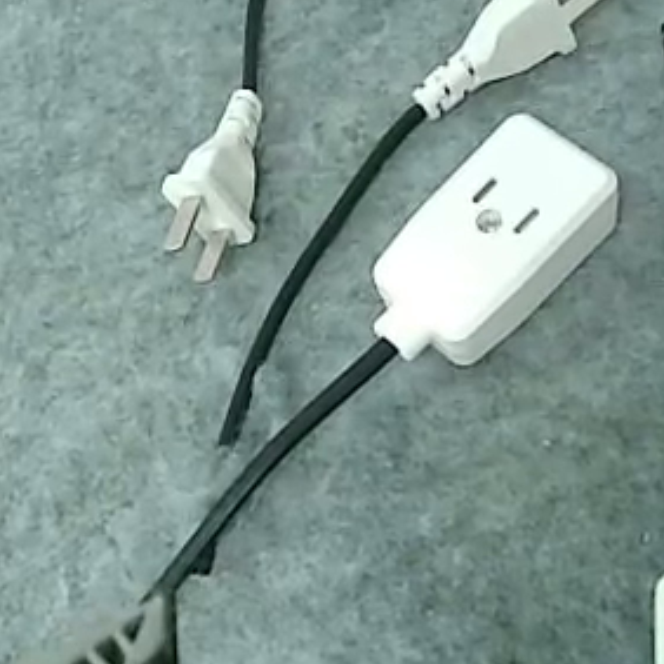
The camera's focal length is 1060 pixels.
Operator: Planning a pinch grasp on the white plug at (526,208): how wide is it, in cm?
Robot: 3.3 centimeters
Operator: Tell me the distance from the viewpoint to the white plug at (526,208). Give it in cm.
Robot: 22.8 centimeters
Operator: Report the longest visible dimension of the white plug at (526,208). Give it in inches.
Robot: 2.3 inches
